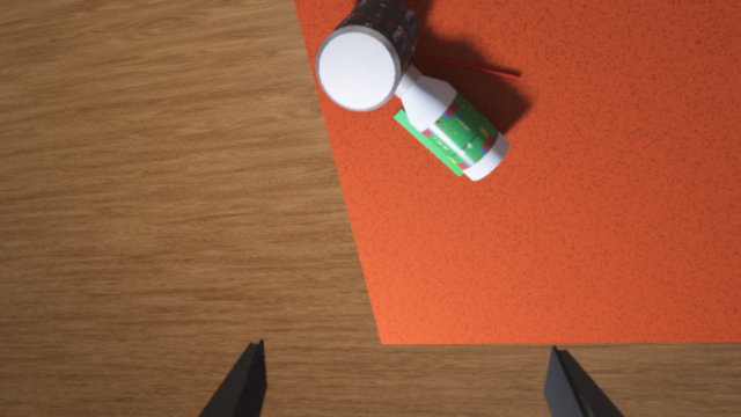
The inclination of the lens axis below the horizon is 56°.
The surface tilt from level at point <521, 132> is 0°.
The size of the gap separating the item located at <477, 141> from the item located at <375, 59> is 0.4 cm.
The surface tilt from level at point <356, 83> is 0°.
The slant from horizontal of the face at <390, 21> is 90°.
